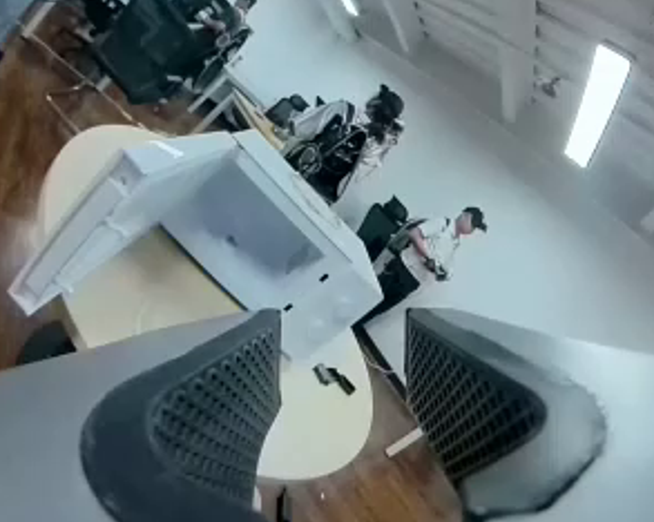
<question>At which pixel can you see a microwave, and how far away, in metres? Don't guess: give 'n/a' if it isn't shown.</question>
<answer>(x=235, y=228), 0.86 m</answer>
